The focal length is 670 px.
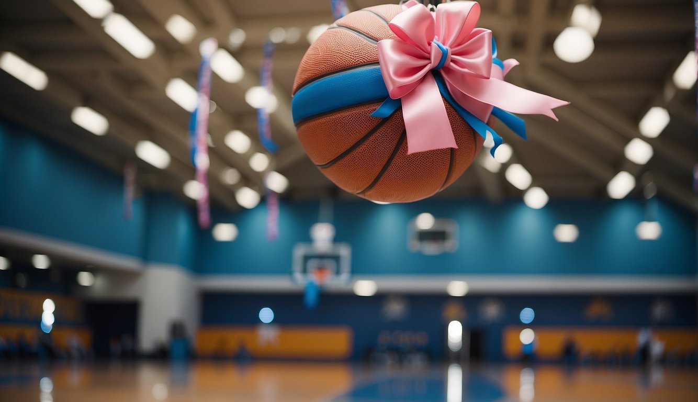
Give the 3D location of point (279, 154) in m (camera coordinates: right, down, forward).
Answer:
(-2.12, -1.42, 20.59)

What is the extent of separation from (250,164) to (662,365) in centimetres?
1565

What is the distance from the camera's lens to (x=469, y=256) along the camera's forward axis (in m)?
23.4

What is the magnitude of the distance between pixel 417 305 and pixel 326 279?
3.94 m

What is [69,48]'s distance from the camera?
1348cm

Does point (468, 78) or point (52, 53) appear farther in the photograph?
point (52, 53)

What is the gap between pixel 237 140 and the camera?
59.1 ft

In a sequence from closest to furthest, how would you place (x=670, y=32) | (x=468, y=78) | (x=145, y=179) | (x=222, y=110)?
(x=468, y=78) → (x=670, y=32) → (x=222, y=110) → (x=145, y=179)

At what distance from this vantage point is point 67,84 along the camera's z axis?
15055mm

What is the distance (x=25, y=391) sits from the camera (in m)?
7.61

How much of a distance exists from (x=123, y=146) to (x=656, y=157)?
15112mm

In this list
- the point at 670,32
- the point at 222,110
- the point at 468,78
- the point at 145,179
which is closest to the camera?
the point at 468,78

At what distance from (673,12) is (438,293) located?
15.2m

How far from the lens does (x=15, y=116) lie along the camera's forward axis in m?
15.5

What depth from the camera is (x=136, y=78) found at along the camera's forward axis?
15.1 m

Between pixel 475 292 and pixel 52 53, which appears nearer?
pixel 52 53

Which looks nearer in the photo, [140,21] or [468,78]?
[468,78]

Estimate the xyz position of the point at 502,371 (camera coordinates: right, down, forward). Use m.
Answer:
(3.95, 4.40, 17.33)

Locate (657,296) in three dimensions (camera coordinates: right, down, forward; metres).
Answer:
(10.92, 3.38, 23.80)

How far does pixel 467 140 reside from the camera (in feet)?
6.68

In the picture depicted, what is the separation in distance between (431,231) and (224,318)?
8.52 m

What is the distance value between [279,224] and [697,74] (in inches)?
816

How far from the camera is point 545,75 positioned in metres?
14.0
